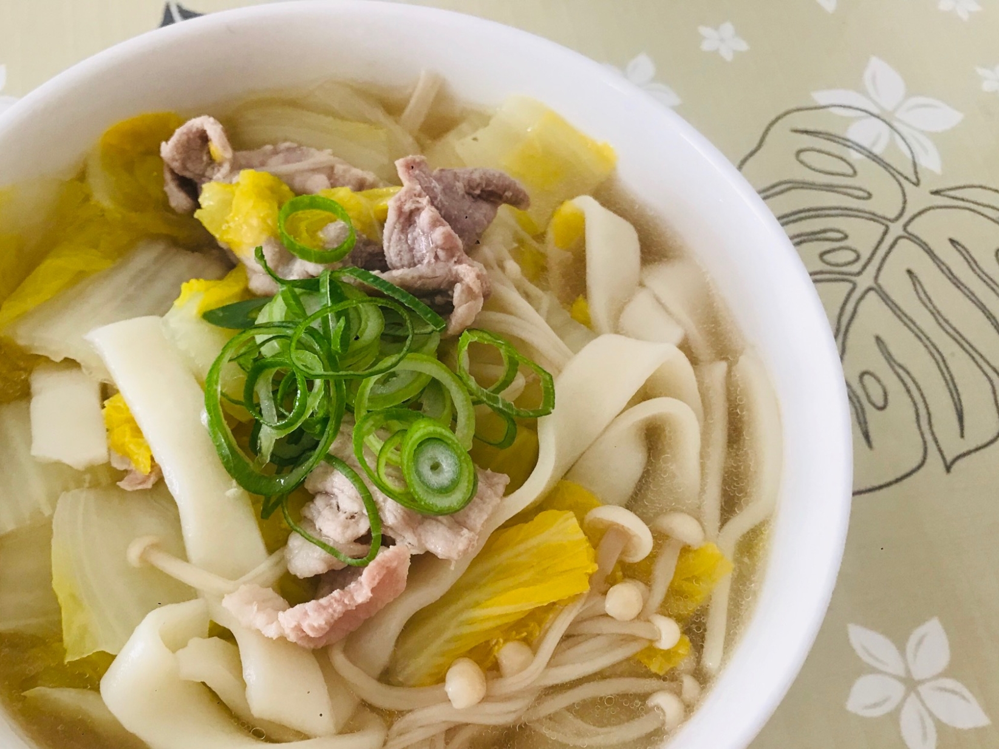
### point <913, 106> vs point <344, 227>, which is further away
point <913, 106>

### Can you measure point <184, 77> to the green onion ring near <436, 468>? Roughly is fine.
~10 cm

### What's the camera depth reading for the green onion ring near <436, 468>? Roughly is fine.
~20 cm

